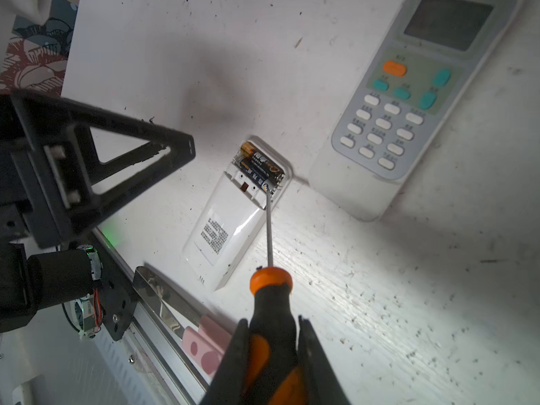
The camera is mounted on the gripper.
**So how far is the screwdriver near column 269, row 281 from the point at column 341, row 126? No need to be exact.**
11 cm or so.

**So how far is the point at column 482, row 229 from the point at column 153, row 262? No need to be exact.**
30 cm or so.

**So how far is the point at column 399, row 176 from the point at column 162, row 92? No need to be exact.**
26 cm or so.

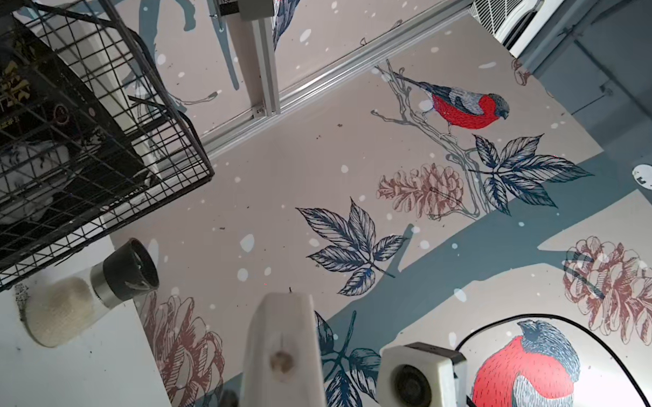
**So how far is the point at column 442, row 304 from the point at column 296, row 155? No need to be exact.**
40 cm or so.

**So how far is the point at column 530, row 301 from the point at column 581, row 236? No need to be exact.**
16 cm or so.

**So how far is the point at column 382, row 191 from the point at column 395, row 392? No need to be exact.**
59 cm or so.

